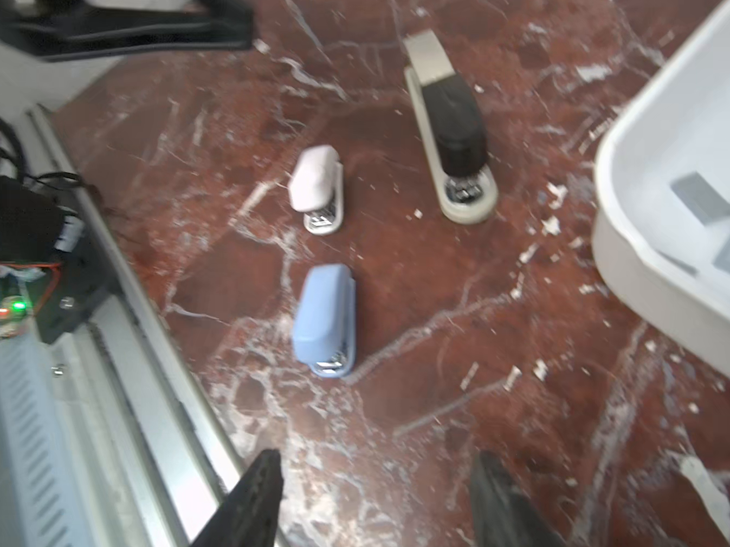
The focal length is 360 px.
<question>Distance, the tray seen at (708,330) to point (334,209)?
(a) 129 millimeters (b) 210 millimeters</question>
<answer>(b)</answer>
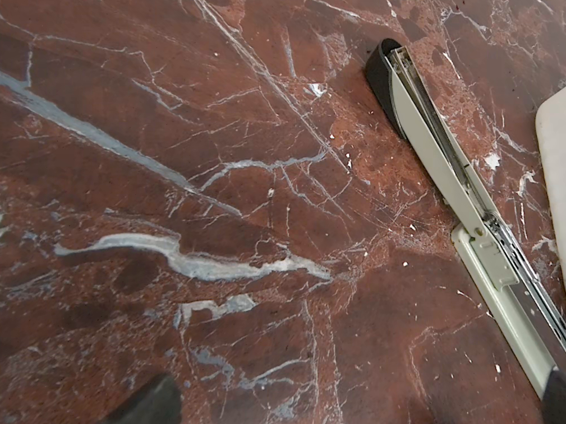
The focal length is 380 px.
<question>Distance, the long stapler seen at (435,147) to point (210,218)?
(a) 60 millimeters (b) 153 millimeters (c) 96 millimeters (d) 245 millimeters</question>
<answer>(b)</answer>
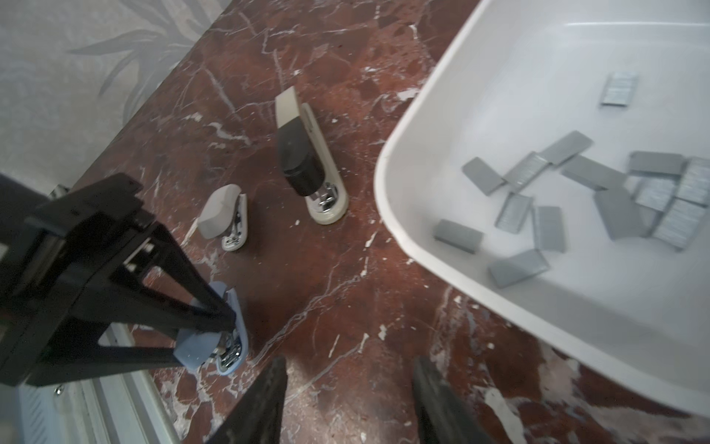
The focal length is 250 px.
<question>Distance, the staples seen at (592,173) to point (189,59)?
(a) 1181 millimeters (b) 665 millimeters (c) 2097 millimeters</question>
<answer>(b)</answer>
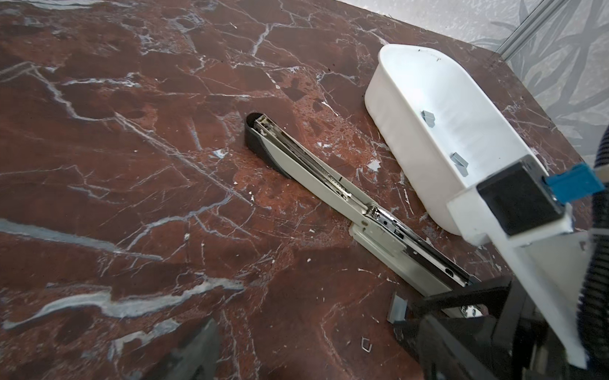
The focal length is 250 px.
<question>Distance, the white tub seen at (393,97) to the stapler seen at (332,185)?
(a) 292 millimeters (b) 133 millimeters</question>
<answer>(b)</answer>
